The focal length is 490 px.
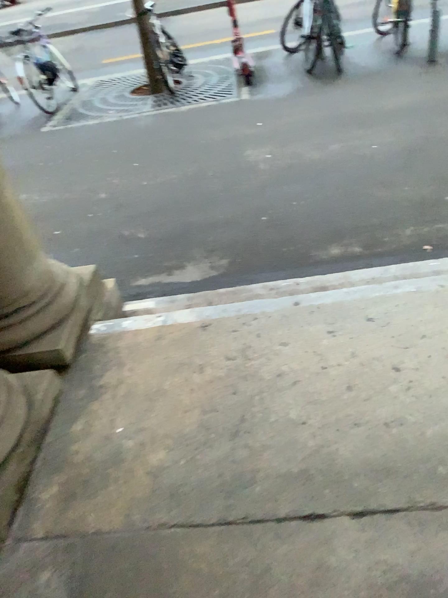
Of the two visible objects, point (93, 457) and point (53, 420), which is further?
point (53, 420)

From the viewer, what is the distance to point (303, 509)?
130 centimetres

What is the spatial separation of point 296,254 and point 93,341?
117 centimetres

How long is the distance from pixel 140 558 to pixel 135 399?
0.56m

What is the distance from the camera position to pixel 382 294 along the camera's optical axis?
1940 mm

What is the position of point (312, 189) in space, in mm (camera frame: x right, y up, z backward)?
(592, 681, -3254)

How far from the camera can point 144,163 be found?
4.16 metres

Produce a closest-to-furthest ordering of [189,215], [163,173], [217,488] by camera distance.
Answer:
[217,488]
[189,215]
[163,173]

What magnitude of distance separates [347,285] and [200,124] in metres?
3.19

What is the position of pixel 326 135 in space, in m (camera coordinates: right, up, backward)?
(0.84, 1.27, -3.99)

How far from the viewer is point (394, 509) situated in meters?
1.26

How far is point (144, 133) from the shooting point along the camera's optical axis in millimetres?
4867

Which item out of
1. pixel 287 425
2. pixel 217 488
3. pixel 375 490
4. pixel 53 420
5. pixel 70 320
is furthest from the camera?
pixel 70 320

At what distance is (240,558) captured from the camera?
123 cm

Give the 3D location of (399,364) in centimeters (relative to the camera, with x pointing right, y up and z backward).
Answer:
(58, -24, -163)

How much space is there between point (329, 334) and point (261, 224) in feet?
4.30

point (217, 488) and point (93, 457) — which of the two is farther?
point (93, 457)

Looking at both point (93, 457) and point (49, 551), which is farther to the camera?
point (93, 457)

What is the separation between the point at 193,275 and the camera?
2.62 meters

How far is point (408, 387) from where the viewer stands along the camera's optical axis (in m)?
1.55

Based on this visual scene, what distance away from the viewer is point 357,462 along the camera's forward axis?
4.52ft

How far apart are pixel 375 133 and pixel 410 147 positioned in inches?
16.4

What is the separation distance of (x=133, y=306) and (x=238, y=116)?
2969mm
